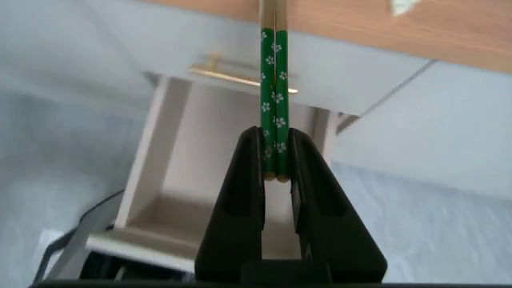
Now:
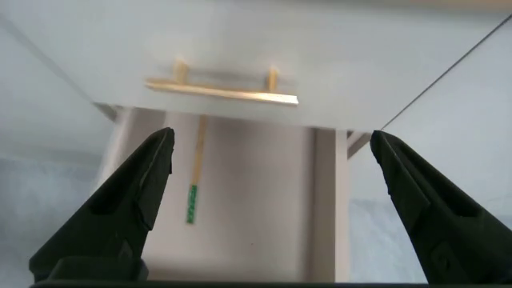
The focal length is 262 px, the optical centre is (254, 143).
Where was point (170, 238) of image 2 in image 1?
[192, 178]
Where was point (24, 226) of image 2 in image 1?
[68, 157]
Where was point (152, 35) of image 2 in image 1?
[197, 39]
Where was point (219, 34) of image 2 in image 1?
[244, 43]
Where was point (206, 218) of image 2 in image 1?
[220, 166]
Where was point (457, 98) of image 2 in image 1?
[418, 100]
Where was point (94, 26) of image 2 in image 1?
[157, 29]
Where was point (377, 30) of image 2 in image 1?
[352, 54]
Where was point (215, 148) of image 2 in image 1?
[232, 111]
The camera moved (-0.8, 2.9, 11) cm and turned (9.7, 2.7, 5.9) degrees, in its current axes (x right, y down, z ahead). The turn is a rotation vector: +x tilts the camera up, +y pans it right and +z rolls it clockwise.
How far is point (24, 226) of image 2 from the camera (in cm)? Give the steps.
Match in image 1: (68, 157)
Lens distortion: small
Without the rotation = (68, 157) rotated by (-9.7, -2.7, -5.9) degrees = (48, 225)
Parallax in x = 48 - 24 = 24 px
Pixels from centre = 48 - 254 = -206 px
Depth = (focal length * move right - pixels from centre * move ahead) / parallax = (262 * (-0.8) - (-206) * 11) / 24 = (-209.6 - (-2266)) / 24 = 2056.4 / 24 = 85.7 cm
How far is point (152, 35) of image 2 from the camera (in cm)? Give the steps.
Match in image 1: (197, 39)
Lens distortion: small
Without the rotation = (197, 39) rotated by (-9.7, -2.7, -5.9) degrees = (179, 93)
Parallax in y = 93 - 35 = 58 px
Pixels from centre = 93 - 143 = -50 px
Depth = (focal length * move down - pixels from centre * move ahead) / parallax = (262 * 2.9 - (-50) * 11) / 58 = (759.8 - (-550)) / 58 = 1309.8 / 58 = 22.6 cm
